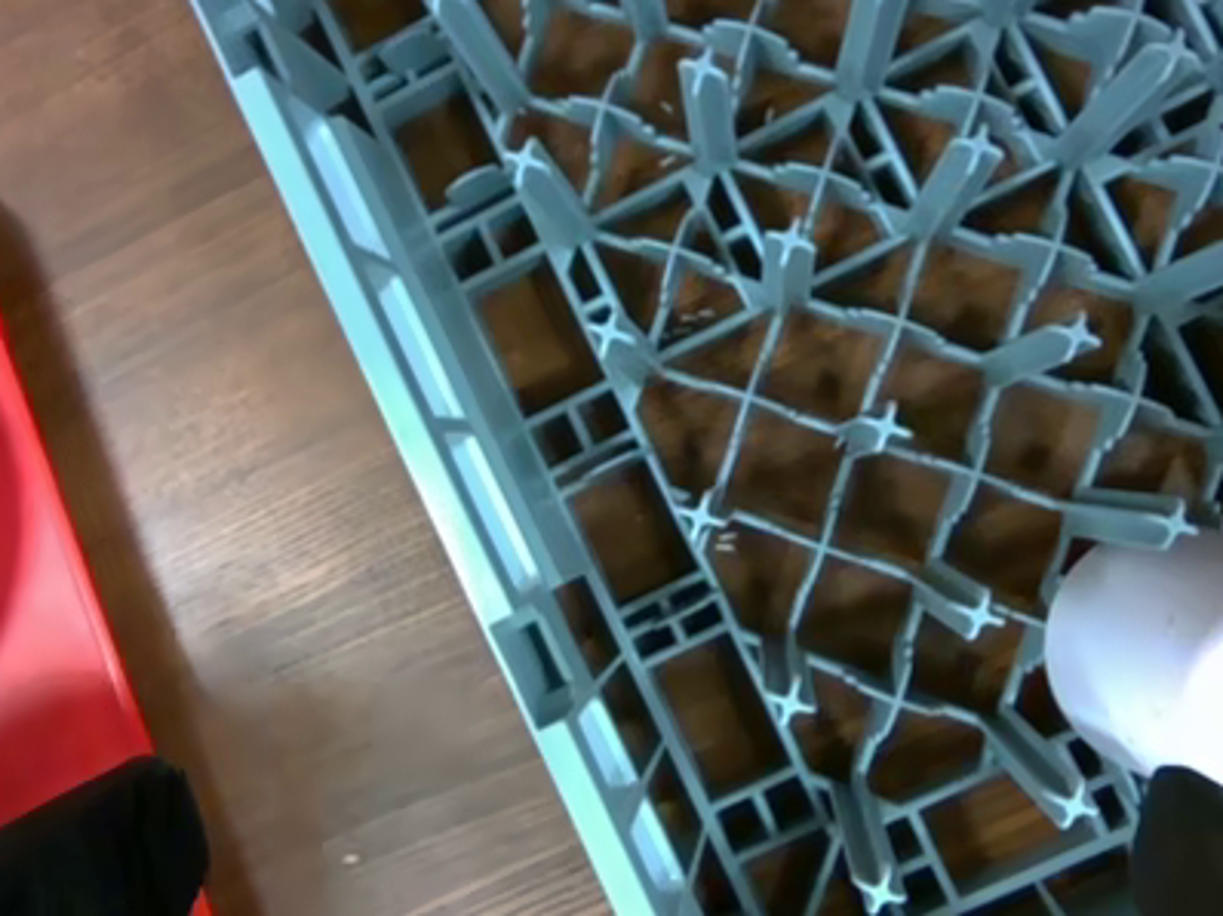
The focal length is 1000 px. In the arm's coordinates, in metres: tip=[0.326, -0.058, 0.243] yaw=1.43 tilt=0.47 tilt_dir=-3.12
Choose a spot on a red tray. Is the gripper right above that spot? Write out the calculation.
Red tray: pixel (13, 723)
Where the gripper would land: (719, 574)
Offset right in the picture: about -0.267 m
Offset up in the picture: about -0.063 m
Picture right, in the arm's axes = (cos(yaw), sin(yaw)) = (cos(1.43), sin(1.43)) = (0.140, 0.990)
Picture up, in the arm's axes = (-sin(yaw), cos(yaw)) = (-0.990, 0.140)
Move = offset right * picture right + offset up * picture up = -0.267 * (0.140, 0.990) + (-0.063) * (-0.990, 0.140) = (0.025, -0.273) m
Target = tip + move = (0.326, -0.058) + (0.025, -0.273) = (0.351, -0.331) m
Length of the move = sqrt(0.025^2 + (-0.273)^2) = 0.274 m
Lined up (within 0.02 m)? 0.274 >= 0.02, so no
